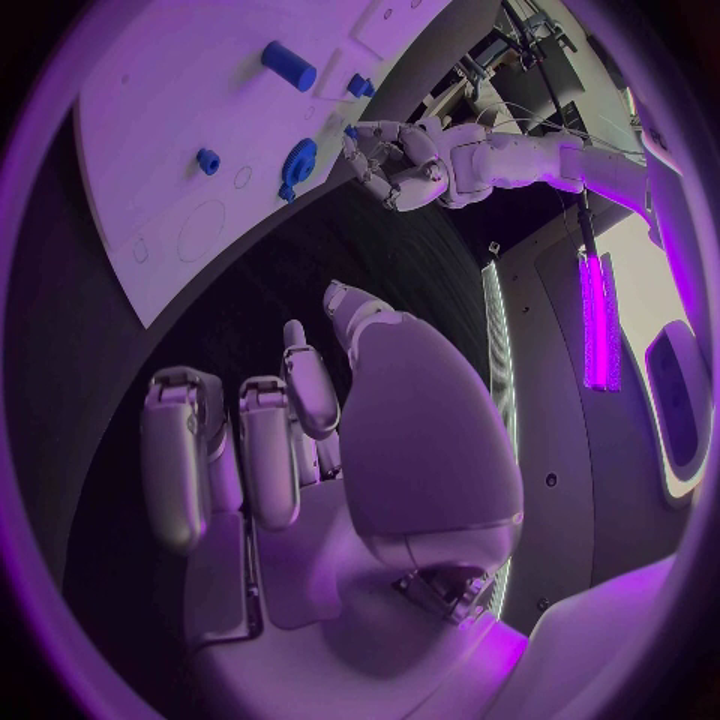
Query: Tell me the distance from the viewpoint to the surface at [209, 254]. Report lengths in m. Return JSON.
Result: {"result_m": 0.236}
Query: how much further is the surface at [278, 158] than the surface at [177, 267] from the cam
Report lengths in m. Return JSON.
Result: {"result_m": 0.039}
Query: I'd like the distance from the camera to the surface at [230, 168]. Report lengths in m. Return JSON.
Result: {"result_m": 0.165}
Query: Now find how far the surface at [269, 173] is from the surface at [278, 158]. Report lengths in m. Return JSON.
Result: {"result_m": 0.023}
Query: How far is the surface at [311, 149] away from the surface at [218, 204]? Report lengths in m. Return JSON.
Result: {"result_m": 0.161}
